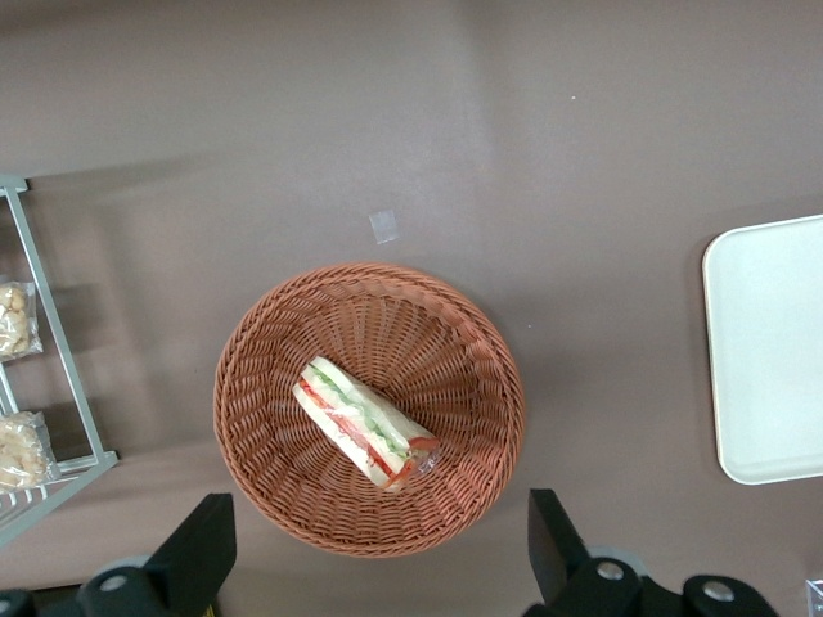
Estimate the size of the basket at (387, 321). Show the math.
Actual size ≈ 29.4 cm
Opposite edges: (215, 410), (524, 410)
Size in pixels = 524 − 215 = 309 px
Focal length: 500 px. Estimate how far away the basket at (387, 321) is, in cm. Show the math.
Depth = focal length × actual size ÷ size in pixels = 500 × 29.4 ÷ 309 = 47.6 cm
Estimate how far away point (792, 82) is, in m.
0.46
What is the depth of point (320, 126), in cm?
48.8
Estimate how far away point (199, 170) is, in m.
0.50
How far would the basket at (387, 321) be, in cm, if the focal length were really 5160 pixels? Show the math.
Depth = focal length × actual size ÷ size in pixels = 5160 × 29.4 ÷ 309 = 491.0 cm
